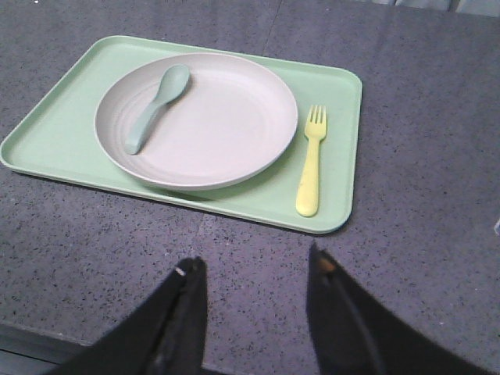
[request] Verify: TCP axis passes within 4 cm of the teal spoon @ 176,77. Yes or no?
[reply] no
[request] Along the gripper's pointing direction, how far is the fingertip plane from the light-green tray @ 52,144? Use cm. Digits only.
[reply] 32.1
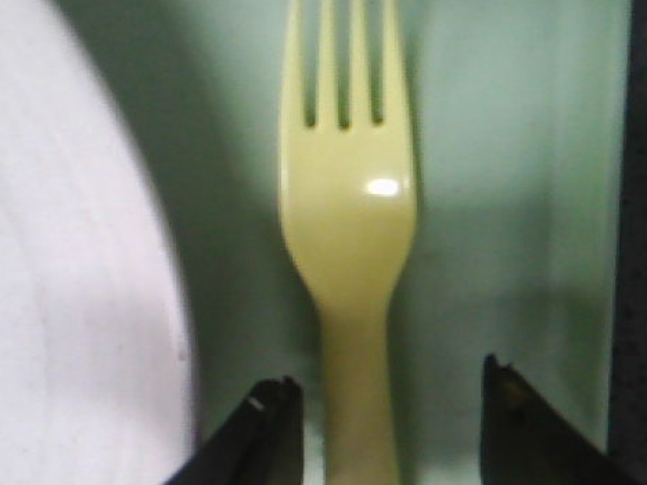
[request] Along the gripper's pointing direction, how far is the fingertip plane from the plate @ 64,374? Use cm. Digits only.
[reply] 2.5
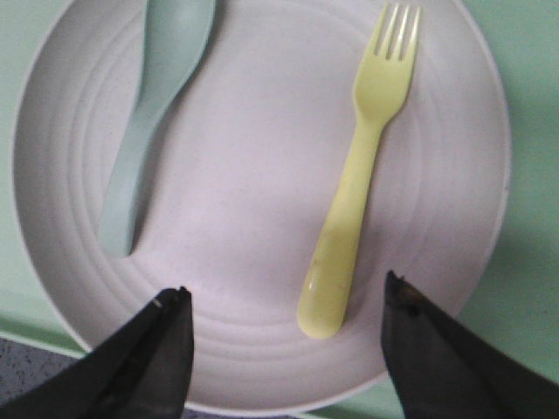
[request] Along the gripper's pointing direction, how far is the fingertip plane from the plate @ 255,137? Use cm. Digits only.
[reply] 12.0
